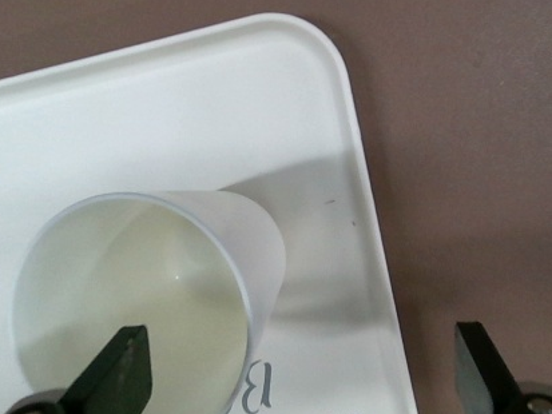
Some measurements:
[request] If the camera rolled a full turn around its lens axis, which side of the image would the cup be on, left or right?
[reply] left
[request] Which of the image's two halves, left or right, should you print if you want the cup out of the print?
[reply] right
